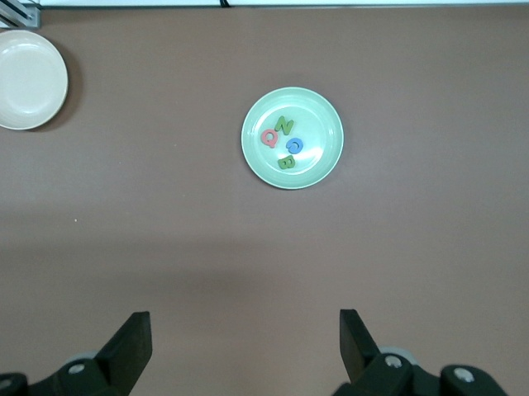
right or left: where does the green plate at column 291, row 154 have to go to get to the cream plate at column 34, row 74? left
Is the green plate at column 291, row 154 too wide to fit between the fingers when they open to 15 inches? No
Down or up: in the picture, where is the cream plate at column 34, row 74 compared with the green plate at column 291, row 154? up
